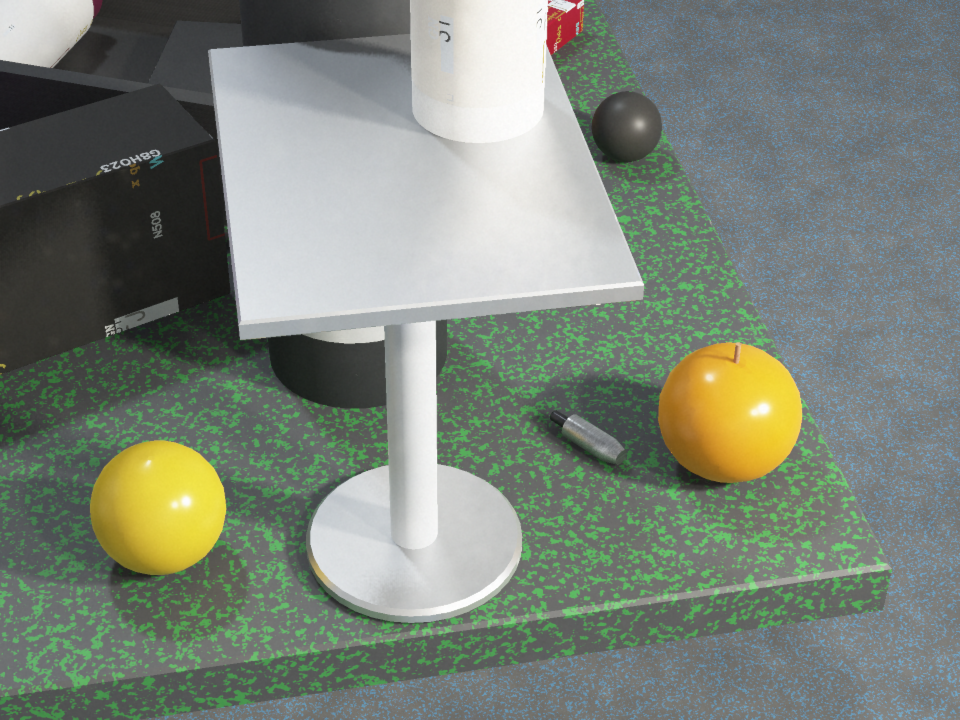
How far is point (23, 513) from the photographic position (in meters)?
0.79

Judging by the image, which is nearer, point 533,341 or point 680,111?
point 533,341

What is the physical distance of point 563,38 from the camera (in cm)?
111.6

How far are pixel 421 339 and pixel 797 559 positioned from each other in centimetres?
20.3

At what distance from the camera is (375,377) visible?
33.04 inches

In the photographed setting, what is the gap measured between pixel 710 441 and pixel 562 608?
0.325 feet

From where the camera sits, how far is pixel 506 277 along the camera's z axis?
594mm

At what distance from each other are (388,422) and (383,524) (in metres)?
0.07

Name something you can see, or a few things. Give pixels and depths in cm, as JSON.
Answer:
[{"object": "plug", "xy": [590, 438], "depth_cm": 81.9}]

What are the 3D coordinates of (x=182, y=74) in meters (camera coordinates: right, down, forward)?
(-0.171, -0.164, 1.022)

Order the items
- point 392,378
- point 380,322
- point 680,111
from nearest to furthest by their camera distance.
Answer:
1. point 380,322
2. point 392,378
3. point 680,111

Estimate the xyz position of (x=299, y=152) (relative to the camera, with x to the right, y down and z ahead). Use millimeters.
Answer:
(-66, -76, 652)

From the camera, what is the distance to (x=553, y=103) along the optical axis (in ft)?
2.23

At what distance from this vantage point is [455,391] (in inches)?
33.87

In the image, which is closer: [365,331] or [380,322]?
[380,322]

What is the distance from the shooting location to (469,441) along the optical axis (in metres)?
0.83

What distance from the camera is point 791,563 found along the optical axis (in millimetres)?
773

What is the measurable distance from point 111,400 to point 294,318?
0.30 metres
